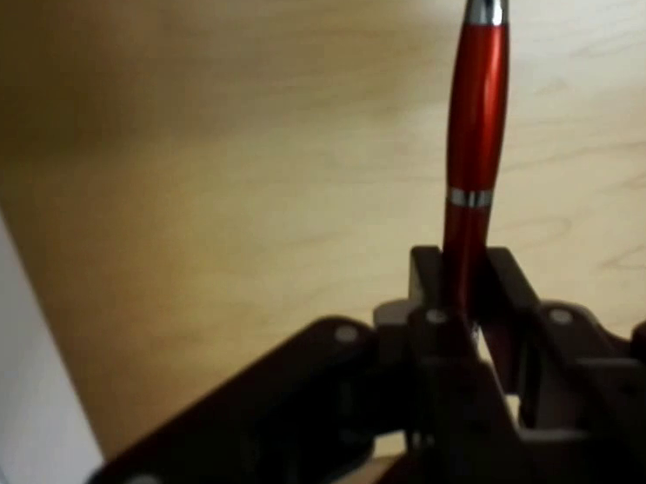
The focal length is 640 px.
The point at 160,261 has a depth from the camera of 30.0 centimeters.
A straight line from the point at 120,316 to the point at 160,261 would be 3.9 centimeters long.
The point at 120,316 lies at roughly 31.5 centimeters from the camera.
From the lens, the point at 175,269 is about 30.2 centimeters away.
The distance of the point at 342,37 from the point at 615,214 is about 14.9 centimeters.
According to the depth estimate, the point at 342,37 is 25.1 centimeters from the camera.
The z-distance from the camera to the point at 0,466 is 15.8 centimeters.
